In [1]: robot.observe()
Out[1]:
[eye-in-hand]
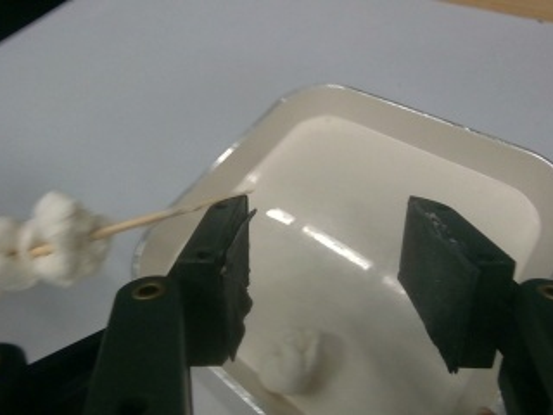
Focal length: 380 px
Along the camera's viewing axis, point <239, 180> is 204 mm out.
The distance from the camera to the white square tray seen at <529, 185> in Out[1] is 163 mm.
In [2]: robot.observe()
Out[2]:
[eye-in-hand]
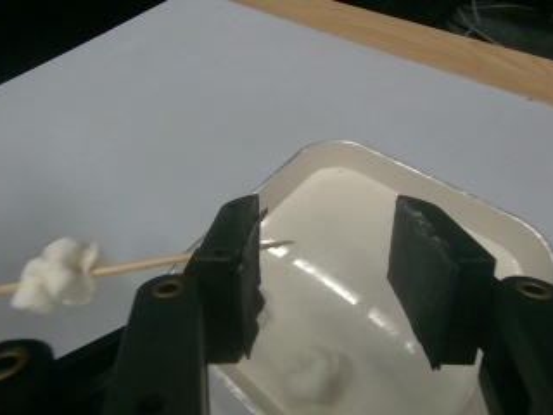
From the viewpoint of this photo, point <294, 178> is 237 mm away.
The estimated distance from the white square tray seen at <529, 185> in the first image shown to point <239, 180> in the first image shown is 139 mm.
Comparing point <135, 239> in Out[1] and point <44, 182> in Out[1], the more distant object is point <44, 182> in Out[1].
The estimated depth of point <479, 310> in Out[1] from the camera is 69 mm.
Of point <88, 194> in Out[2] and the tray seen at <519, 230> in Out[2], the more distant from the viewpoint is point <88, 194> in Out[2].
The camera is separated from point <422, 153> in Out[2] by 250 mm.
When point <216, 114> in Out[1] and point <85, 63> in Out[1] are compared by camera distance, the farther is point <85, 63> in Out[1].
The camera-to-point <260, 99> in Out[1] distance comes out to 244 mm.
